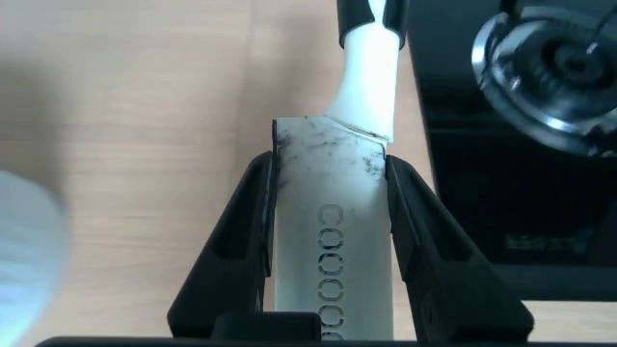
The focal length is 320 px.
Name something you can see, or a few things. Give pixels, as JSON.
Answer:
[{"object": "smudged white blade", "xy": [333, 251]}]

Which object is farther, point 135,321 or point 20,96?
point 20,96

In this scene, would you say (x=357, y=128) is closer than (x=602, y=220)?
Yes

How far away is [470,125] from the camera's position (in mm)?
364

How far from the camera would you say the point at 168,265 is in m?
0.28

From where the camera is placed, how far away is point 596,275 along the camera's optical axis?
0.979ft

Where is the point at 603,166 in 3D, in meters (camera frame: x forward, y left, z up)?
(0.348, -0.329, 0.007)

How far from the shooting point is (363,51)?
0.457 feet

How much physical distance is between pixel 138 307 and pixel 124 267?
0.04 metres

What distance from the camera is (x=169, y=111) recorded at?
0.37 metres

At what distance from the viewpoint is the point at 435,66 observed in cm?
39.9

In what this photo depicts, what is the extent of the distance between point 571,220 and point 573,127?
0.371 ft

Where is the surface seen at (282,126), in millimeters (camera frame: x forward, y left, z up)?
(138, 10, 20)

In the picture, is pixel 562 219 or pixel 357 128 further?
pixel 562 219

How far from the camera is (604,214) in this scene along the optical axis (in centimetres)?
32.6

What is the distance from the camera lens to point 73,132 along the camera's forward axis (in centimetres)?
34.8

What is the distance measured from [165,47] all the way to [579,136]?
1.698 ft
